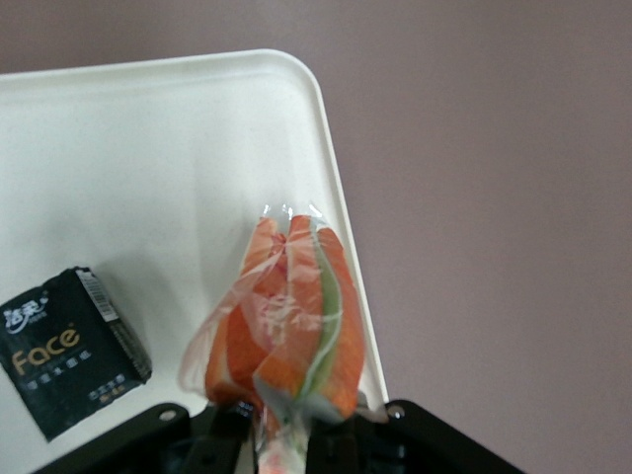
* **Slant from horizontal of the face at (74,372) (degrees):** 1°
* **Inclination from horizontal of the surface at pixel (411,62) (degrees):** 0°
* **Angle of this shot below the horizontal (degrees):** 79°
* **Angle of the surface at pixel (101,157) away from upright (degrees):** 90°
